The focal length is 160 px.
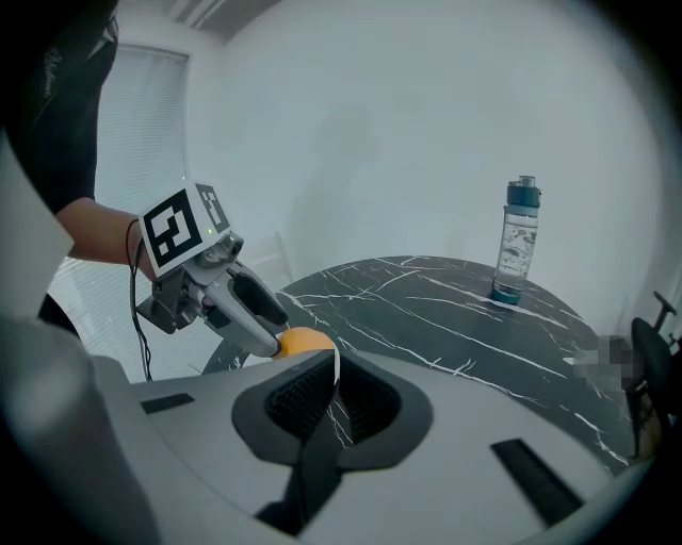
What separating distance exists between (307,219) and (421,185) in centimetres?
54.0

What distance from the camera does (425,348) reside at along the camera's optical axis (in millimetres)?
219

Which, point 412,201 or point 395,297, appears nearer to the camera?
point 395,297

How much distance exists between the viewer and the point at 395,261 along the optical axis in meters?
0.570

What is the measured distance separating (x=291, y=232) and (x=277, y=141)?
0.484 m

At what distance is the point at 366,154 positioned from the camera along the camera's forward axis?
1.907ft

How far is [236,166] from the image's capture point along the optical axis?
2.452ft

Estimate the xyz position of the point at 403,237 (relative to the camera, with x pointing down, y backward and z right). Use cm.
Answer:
(-13.7, -66.8, 27.0)

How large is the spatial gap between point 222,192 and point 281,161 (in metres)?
0.490

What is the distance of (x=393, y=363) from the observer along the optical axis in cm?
8.0

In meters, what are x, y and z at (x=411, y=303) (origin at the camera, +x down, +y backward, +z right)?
(0.075, -0.329, 0.153)

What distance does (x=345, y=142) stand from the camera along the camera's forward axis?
1.911ft

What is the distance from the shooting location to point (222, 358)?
234mm

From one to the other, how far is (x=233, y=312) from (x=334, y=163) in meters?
0.719

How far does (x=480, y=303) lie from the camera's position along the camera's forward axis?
0.927 feet

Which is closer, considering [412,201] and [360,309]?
[360,309]

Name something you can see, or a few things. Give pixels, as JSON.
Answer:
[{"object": "clear water bottle", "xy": [518, 242]}]

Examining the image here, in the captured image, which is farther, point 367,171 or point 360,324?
point 367,171
